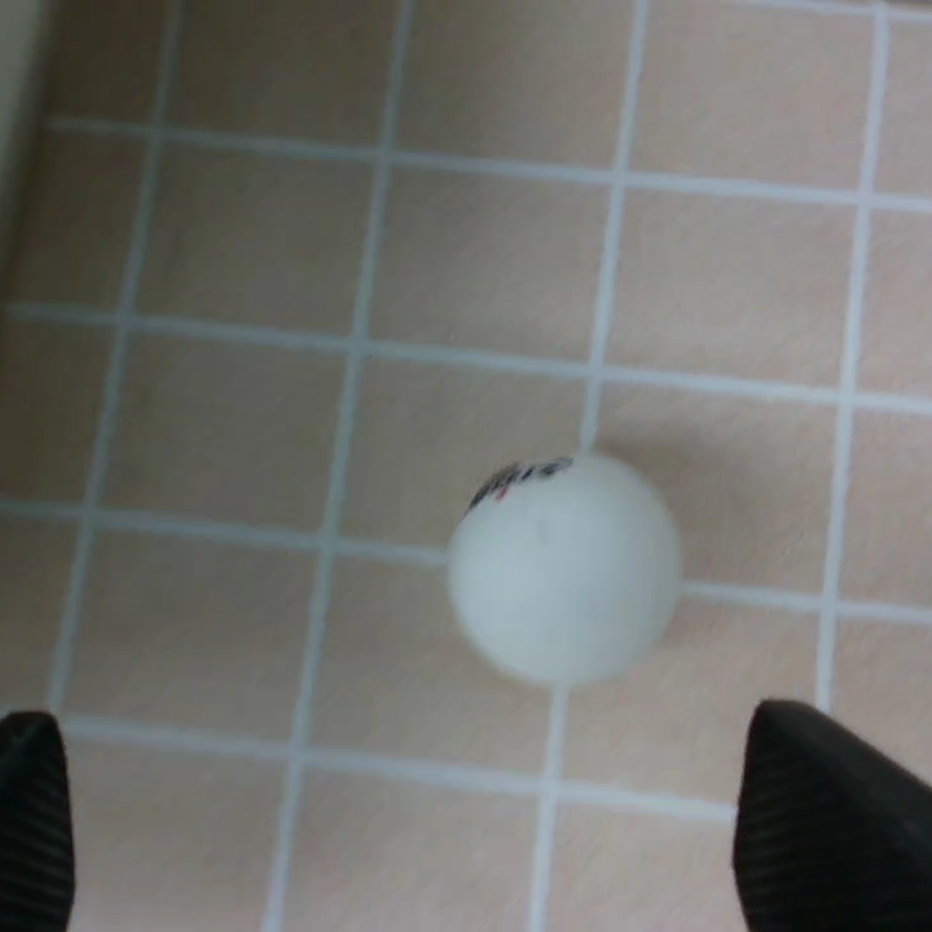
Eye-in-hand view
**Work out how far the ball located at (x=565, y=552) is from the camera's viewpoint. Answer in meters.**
0.186 meters

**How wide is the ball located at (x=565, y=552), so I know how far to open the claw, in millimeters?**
39 millimeters

